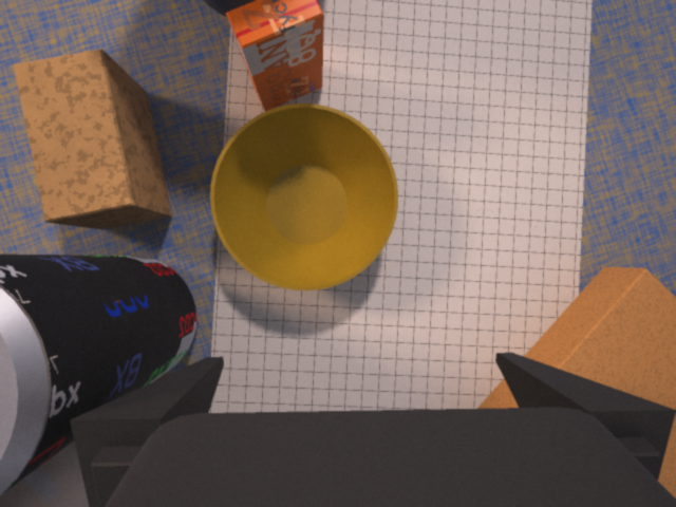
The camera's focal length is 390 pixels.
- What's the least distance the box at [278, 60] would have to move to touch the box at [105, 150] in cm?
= 5.7
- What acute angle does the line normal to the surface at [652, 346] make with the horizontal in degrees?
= 90
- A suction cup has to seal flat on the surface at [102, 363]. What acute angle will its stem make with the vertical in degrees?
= 90
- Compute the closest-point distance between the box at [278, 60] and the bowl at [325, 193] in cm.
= 1.1
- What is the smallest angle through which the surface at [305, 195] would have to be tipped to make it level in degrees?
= 0
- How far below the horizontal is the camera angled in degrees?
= 87
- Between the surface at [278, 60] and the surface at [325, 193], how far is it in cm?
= 7.0
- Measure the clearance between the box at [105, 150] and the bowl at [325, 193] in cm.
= 2.9
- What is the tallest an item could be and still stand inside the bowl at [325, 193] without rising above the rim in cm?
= 2.7
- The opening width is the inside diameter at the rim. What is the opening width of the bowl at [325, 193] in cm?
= 8.6
